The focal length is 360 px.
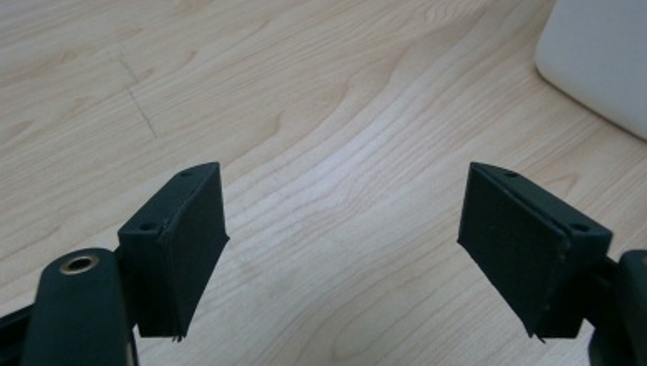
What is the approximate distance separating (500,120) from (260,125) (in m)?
0.142

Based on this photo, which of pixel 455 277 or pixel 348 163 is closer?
pixel 455 277

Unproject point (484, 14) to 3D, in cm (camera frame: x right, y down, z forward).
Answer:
(12.4, -13.0, 27.8)

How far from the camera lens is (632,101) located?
0.193 meters

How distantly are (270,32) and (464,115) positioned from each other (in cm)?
15.6

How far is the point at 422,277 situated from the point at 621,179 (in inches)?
4.74

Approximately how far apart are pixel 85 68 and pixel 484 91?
0.908ft

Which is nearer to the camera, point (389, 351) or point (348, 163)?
point (389, 351)

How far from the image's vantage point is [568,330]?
7.7cm

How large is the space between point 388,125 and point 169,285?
0.545ft

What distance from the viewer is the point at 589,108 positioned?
0.214m

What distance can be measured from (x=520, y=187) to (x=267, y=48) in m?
0.218

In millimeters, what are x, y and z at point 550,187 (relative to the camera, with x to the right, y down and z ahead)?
(115, 3, 184)

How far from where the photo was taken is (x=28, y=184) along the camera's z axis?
0.639ft

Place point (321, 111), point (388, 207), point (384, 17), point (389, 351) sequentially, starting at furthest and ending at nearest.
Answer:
point (384, 17) → point (321, 111) → point (388, 207) → point (389, 351)

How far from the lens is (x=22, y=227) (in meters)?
0.179

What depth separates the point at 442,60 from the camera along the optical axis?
0.246m

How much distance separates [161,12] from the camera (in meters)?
0.297

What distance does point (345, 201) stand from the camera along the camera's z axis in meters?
0.183

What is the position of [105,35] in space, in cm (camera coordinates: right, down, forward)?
(-17.4, -11.7, 27.9)

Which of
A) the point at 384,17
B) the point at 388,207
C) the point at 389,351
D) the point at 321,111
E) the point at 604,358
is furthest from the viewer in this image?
the point at 384,17

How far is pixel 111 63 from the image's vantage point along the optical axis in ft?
0.845

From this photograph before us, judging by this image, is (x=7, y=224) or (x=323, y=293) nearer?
(x=323, y=293)
